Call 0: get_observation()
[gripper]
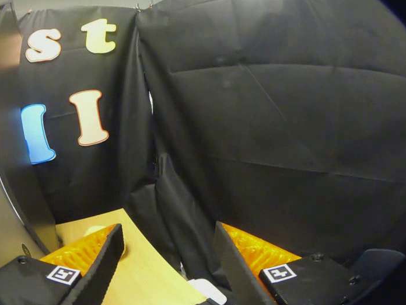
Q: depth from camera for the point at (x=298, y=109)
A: roughly 20.4 inches
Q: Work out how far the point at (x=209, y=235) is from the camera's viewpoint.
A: roughly 35.9 inches
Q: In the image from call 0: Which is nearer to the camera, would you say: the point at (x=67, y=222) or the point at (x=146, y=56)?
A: the point at (x=67, y=222)
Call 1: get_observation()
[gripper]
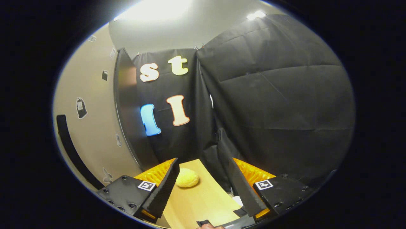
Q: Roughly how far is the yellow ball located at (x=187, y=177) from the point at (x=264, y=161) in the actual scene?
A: roughly 21.1 inches
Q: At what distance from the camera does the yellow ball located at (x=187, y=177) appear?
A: roughly 20.0 inches
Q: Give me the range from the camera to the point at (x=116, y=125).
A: roughly 10.4 inches
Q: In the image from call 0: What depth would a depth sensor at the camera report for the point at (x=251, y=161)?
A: roughly 25.7 inches
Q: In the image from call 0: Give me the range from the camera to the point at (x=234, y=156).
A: roughly 27.1 inches
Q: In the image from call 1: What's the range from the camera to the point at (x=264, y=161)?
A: roughly 21.9 inches
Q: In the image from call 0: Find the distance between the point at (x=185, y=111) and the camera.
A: roughly 30.4 inches
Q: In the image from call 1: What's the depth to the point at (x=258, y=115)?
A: roughly 22.1 inches
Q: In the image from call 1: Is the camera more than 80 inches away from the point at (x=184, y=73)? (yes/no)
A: no
